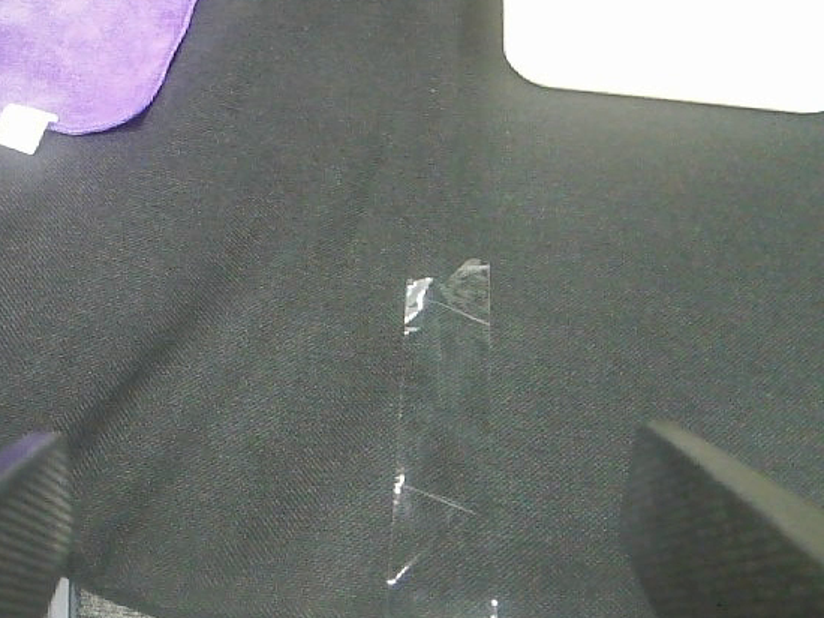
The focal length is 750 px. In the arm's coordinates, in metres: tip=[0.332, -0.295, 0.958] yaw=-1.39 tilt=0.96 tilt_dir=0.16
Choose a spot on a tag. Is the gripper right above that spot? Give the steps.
Tag: at (20, 126)
Spot straight below the gripper: below the picture
Offset right in the picture ~ -0.179 m
Offset up in the picture ~ 0.290 m
Picture right, in the arm's axes = (cos(yaw), sin(yaw)) = (cos(-1.39), sin(-1.39)) = (0.180, -0.984)
Picture up, in the arm's axes = (-sin(yaw), cos(yaw)) = (0.984, 0.180)
Move = offset right * picture right + offset up * picture up = -0.179 * (0.180, -0.984) + 0.290 * (0.984, 0.180) = (0.253, 0.228) m
Target = tip + move = (0.332, -0.295) + (0.253, 0.228) = (0.585, -0.067) m
Length of the move = sqrt(0.253**2 + 0.228**2) = 0.341 m
Lined up (within 0.02 m)? 0.341 >= 0.02, so no
